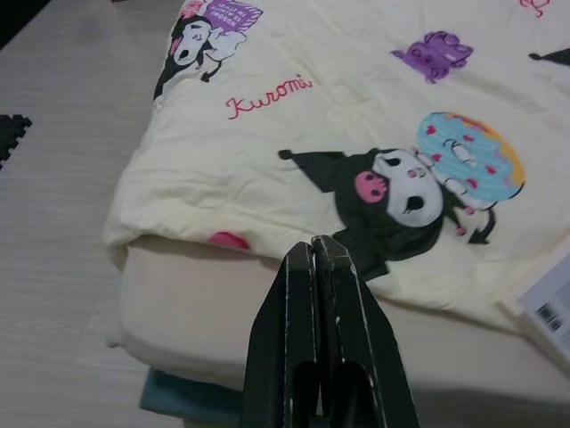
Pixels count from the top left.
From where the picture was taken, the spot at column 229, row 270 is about 431mm away.
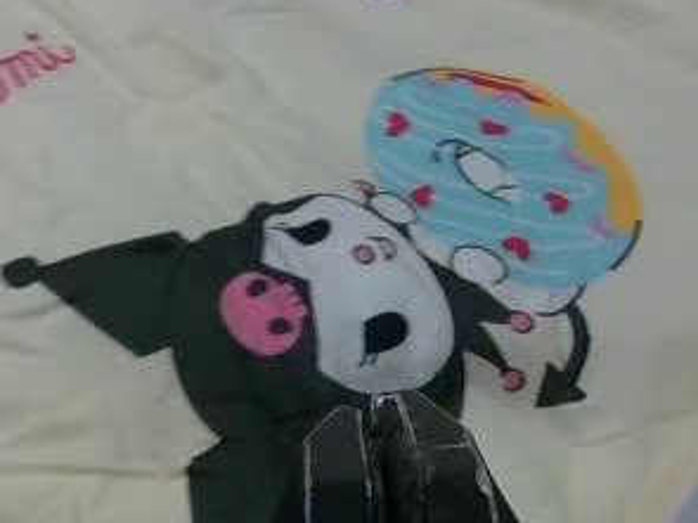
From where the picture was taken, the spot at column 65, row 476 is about 389mm away.
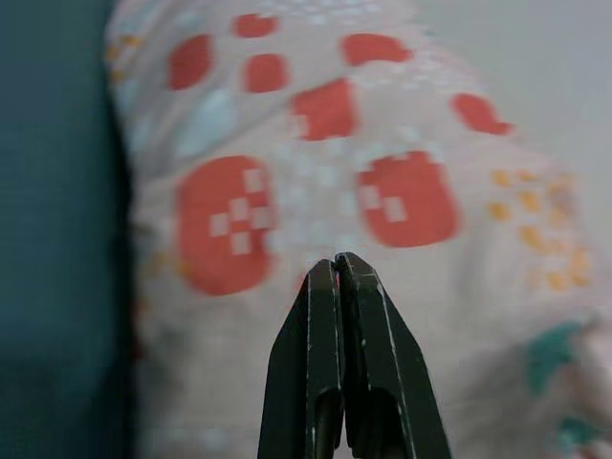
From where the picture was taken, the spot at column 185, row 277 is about 239mm away.
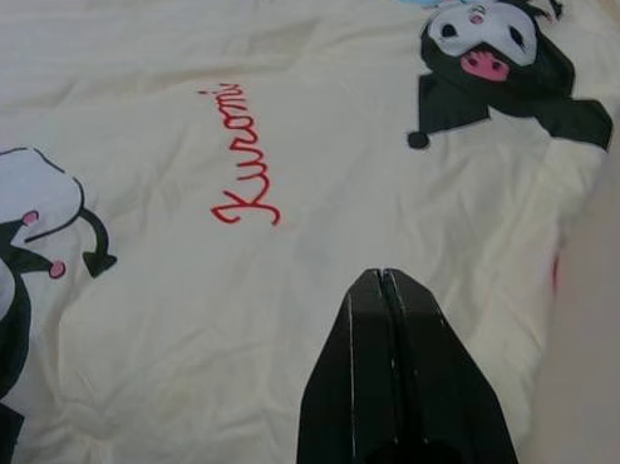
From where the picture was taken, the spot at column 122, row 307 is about 325mm away.
